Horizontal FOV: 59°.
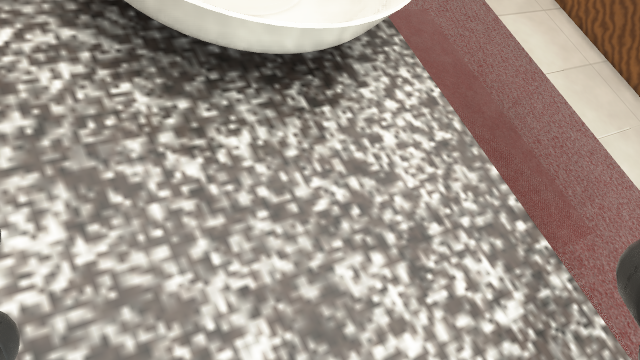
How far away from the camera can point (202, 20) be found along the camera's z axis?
0.310m

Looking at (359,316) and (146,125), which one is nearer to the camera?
(359,316)

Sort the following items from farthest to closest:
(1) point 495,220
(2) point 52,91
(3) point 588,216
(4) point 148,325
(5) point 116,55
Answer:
(3) point 588,216 > (1) point 495,220 > (5) point 116,55 > (2) point 52,91 > (4) point 148,325

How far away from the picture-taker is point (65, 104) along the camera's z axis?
31.3 centimetres

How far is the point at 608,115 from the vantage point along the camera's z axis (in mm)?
2168

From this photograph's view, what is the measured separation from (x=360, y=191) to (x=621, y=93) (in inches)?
90.55

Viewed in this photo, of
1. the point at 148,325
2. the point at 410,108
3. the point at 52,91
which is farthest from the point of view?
the point at 410,108

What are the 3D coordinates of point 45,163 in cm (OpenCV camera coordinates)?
(-13.9, -0.8, 28.9)

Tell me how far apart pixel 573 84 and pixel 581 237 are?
0.757 metres

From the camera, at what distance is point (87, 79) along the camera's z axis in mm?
327

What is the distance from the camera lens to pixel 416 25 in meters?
2.046

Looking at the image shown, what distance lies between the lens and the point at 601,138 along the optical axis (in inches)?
81.52

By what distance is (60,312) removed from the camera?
252mm

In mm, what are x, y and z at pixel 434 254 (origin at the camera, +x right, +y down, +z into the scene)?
(68, 44, 338)

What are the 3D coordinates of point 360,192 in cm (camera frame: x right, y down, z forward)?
(2.5, 0.8, 34.6)

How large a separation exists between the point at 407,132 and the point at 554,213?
150.5 cm

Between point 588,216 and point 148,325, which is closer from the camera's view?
point 148,325

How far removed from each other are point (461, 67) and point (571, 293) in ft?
5.696

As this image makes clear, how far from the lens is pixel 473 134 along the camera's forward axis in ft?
5.963

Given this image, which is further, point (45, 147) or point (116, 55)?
point (116, 55)

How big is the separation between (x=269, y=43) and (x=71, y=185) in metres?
0.133

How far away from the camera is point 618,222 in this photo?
1.811m

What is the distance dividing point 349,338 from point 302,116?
145 millimetres
